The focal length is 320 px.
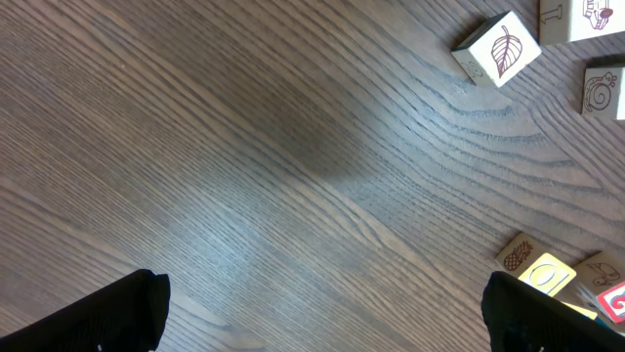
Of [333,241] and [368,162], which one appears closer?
[368,162]

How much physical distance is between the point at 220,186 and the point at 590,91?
261 mm

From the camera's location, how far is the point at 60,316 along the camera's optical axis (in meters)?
0.065

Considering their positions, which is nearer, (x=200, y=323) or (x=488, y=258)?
(x=488, y=258)

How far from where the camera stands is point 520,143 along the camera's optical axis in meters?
0.222

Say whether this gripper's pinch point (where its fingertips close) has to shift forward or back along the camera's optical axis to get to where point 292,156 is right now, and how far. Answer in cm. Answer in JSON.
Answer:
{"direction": "forward", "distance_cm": 14.0}

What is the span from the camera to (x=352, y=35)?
20.8 cm

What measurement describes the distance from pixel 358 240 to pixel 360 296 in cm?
5.4

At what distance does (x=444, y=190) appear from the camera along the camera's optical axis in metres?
0.236

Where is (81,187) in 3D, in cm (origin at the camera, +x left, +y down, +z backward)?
(18.7, 0.8, -25.3)

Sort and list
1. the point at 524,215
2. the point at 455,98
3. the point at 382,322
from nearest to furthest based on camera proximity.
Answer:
the point at 455,98, the point at 524,215, the point at 382,322

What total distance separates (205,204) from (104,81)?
11.4 centimetres

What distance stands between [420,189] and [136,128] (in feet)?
0.712

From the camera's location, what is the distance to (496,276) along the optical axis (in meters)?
0.089

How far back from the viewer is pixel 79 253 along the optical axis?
272 mm

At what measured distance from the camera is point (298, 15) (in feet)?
0.677

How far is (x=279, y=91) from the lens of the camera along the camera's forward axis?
0.222m

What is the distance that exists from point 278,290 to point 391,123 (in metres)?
0.166

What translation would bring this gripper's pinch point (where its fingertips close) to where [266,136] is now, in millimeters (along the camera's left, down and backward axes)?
(34, -63, -136)

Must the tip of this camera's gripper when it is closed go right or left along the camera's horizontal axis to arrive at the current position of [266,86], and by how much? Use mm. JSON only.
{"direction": "left", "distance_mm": 32}

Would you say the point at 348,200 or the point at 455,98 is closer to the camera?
the point at 455,98

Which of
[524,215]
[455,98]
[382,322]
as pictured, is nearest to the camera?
[455,98]

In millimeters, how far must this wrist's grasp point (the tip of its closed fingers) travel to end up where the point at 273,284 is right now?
186

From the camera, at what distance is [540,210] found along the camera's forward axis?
0.236 m

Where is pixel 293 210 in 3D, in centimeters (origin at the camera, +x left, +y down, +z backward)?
(1.6, 2.6, -24.8)

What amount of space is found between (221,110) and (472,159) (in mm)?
184

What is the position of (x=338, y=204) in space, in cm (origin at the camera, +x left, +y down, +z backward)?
(-1.9, 2.1, -24.4)
